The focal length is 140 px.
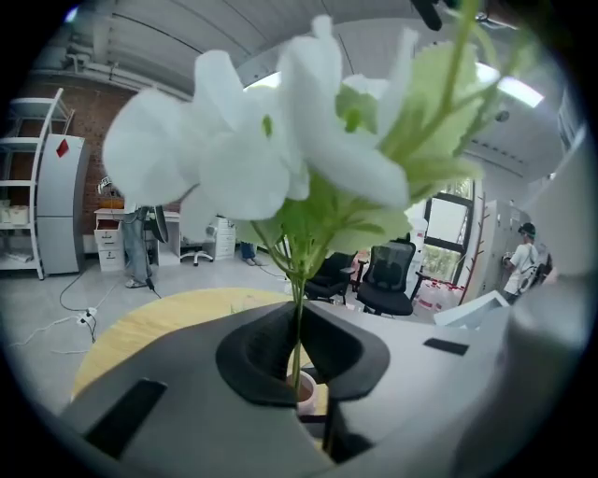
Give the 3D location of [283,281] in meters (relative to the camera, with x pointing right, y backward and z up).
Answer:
(-0.224, -2.056, -0.704)

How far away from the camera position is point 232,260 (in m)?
2.395

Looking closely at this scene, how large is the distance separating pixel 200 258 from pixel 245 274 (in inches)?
35.96

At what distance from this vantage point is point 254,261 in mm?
2429

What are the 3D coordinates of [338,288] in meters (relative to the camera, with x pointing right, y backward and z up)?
(0.352, -1.163, -0.466)

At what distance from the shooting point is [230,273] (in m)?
1.918

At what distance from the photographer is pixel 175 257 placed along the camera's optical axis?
5.614 feet

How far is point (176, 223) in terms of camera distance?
1.740m

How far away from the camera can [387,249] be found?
1.425 metres

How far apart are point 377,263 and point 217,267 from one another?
220.2 centimetres

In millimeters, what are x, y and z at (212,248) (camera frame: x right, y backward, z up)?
(-1488, -2218, -242)

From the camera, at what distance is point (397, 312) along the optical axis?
87.3cm

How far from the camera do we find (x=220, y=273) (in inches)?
72.79

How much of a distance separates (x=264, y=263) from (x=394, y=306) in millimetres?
2115

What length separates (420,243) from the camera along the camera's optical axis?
1583 millimetres
